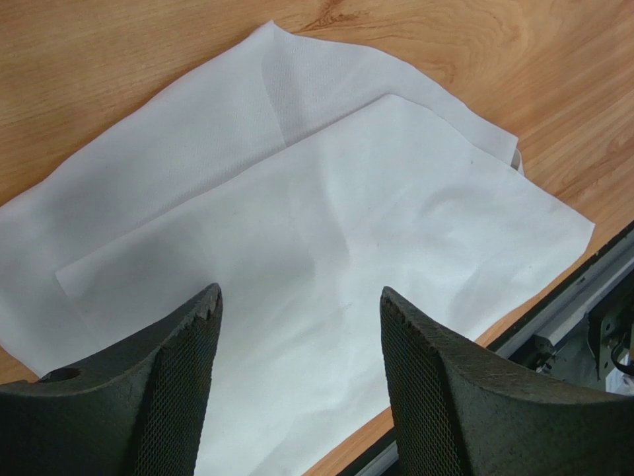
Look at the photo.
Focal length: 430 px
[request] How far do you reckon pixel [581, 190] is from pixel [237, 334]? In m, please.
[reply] 0.25 m
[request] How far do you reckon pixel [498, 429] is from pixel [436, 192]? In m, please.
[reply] 0.16 m
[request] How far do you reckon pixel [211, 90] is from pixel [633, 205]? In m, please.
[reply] 0.35 m
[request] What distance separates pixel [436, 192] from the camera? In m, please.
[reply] 0.21 m
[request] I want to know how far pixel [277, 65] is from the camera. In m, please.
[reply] 0.15 m
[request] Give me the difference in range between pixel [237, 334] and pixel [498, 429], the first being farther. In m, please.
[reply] 0.10 m
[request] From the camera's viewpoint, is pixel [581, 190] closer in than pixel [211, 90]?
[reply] No
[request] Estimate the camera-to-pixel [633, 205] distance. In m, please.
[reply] 0.34 m
